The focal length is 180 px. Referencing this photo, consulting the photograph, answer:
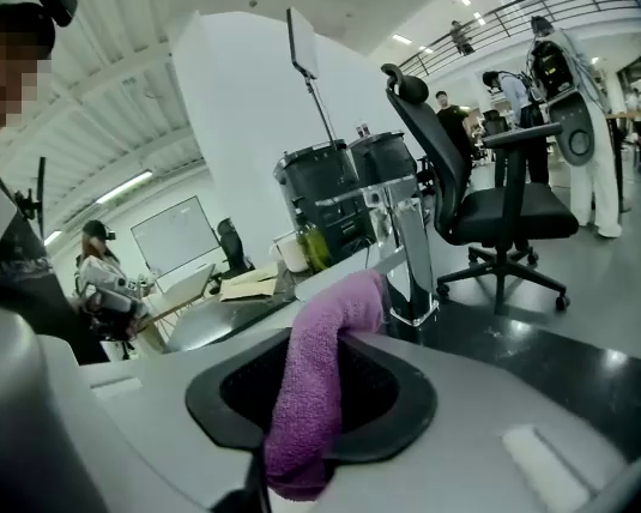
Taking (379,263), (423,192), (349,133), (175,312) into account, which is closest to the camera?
(379,263)

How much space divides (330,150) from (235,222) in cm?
81.4

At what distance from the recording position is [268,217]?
36.86 inches

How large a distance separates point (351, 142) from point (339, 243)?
1.305 metres

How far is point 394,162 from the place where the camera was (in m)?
1.544

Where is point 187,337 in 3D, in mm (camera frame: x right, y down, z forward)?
(-326, 207, 372)

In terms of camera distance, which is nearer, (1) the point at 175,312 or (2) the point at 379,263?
(2) the point at 379,263

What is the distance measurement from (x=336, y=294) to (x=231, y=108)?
122.1 cm

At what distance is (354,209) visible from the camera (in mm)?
1290

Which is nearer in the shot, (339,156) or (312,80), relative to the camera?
(312,80)

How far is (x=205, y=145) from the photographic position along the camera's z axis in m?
0.722

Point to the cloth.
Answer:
[316, 381]

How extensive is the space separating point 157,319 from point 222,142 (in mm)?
1192

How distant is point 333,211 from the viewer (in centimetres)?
124.0

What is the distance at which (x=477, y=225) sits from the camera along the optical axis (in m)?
0.526

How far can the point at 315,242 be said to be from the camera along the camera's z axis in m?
0.398

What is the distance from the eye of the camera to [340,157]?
119.6 cm

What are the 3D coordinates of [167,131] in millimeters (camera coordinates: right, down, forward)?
(-2386, -1907, 1900)
